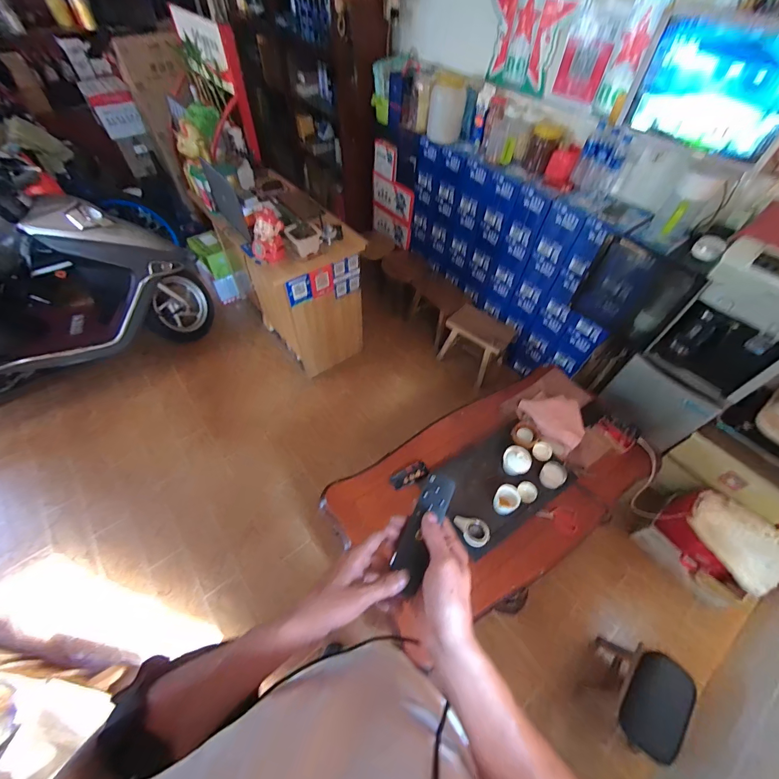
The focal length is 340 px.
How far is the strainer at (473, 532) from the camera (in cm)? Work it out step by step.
Opposite edges: (456, 527), (488, 527)
Real span ~ 10.0 cm
Apparent span = 488 - 456 = 32 px
Depth = focal length * real span / apparent span = 340 * 10.0 / 32 = 106.2 cm
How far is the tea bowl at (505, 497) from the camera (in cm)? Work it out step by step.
Opposite edges: (506, 483), (506, 515)
Real span ~ 10.1 cm
Apparent span = 515 - 483 = 32 px
Depth = focal length * real span / apparent span = 340 * 10.1 / 32 = 107.3 cm
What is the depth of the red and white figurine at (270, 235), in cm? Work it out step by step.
Opposite edges: (268, 208), (268, 263)
Real span ~ 23.1 cm
Apparent span = 263 - 208 = 55 px
Depth = focal length * real span / apparent span = 340 * 23.1 / 55 = 142.8 cm
